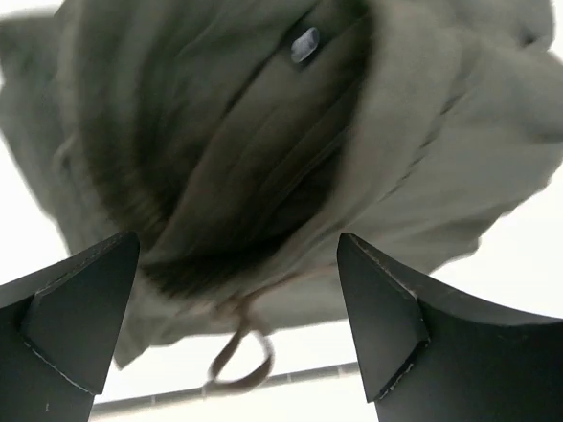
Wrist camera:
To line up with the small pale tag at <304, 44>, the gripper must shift right.
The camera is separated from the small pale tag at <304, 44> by 0.162 meters.
